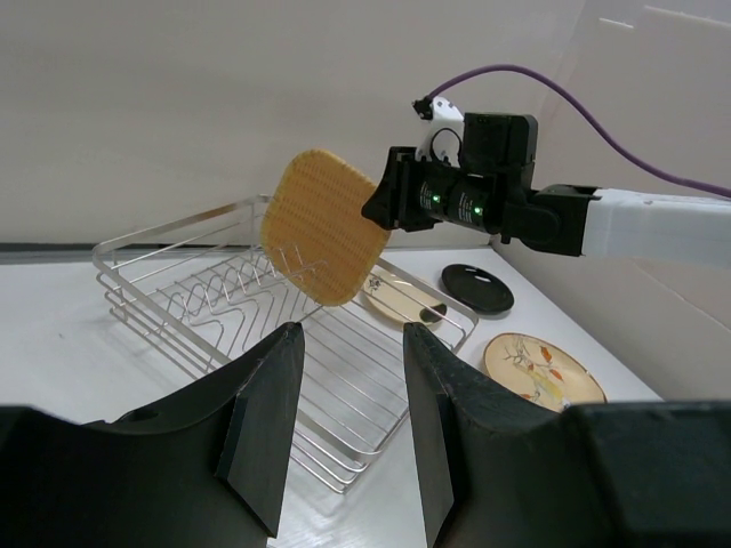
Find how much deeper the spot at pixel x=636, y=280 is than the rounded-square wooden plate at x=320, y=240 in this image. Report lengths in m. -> 0.20m
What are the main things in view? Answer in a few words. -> Wire dish rack, plates, robot arm, gripper fingers, white table
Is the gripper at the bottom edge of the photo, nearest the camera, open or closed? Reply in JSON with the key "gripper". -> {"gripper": "open"}
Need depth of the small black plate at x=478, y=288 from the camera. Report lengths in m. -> 0.87m
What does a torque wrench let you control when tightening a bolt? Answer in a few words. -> How much turning force is applied
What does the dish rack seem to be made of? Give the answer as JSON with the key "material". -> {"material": "metal wire"}
